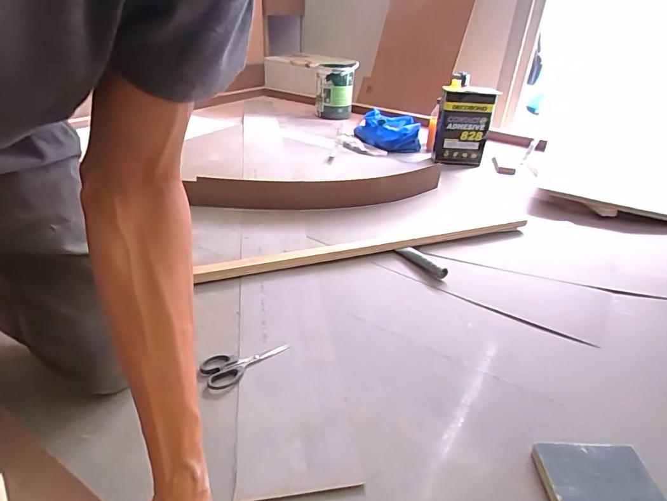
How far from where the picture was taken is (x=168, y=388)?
315 mm

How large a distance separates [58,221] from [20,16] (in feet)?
1.02

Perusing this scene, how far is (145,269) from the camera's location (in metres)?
0.32

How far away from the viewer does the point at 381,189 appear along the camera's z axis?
1.28 metres

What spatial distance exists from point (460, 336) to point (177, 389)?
1.729 ft

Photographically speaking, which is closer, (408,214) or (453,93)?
(408,214)

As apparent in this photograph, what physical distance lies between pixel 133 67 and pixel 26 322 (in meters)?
0.38

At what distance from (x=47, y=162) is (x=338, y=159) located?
1287 mm

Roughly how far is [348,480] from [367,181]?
3.117ft

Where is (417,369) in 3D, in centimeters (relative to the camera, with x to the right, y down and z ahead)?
(12.8, 18.3, 63.2)

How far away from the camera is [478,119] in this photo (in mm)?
1450

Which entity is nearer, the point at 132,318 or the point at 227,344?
the point at 132,318

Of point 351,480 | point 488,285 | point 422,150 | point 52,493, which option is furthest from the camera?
point 422,150

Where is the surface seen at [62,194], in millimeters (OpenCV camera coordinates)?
(-292, -61, 443)

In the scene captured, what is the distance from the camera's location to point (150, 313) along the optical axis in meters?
0.32

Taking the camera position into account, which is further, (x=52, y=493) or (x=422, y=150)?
(x=422, y=150)

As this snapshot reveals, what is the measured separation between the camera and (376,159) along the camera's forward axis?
5.282 feet

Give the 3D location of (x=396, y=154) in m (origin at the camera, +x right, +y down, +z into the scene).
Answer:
(0.242, -0.370, 1.595)

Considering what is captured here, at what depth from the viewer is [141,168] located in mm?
308

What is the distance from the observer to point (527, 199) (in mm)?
1383

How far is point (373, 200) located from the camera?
128.4 centimetres

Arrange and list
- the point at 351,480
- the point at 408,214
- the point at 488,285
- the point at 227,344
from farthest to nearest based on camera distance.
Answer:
the point at 488,285
the point at 408,214
the point at 227,344
the point at 351,480

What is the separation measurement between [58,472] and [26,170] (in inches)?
12.02
